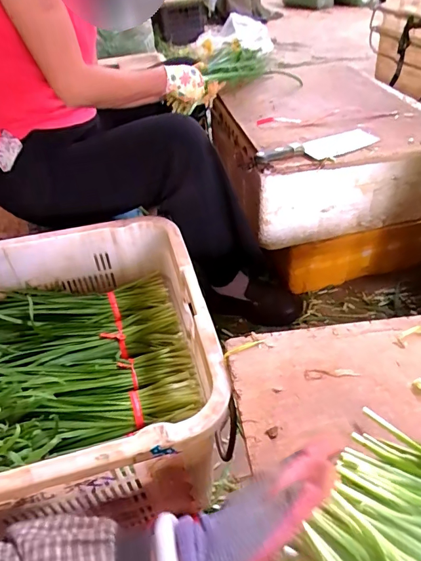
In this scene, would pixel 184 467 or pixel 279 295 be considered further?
pixel 279 295

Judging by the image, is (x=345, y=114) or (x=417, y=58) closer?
(x=345, y=114)

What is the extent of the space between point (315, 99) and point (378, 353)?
76.6 cm

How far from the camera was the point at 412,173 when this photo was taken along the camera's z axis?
96.2 centimetres

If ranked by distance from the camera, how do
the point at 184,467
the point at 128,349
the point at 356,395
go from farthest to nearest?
the point at 128,349, the point at 184,467, the point at 356,395

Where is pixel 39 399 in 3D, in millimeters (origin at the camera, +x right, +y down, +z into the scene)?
(-251, 175, 609)

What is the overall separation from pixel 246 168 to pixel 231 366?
527mm

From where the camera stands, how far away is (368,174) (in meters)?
0.922

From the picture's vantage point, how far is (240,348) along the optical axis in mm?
539

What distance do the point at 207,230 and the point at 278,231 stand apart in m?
0.178

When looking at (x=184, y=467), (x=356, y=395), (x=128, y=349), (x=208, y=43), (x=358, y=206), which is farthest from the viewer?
(x=208, y=43)

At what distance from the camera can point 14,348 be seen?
2.308 feet

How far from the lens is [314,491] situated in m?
0.284

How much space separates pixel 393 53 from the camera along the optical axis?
1.708m

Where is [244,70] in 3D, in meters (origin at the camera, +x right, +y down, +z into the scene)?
(0.088, -0.539, 1.062)

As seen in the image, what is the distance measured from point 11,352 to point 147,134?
459 millimetres

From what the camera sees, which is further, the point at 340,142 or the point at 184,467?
the point at 340,142

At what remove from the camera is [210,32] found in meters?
2.431

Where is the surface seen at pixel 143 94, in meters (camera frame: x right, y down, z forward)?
(-0.140, -0.392, 0.873)

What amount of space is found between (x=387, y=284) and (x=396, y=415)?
29.82 inches

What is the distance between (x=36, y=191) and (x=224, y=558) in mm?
806

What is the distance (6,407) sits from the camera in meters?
0.579

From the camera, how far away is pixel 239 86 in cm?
105.4
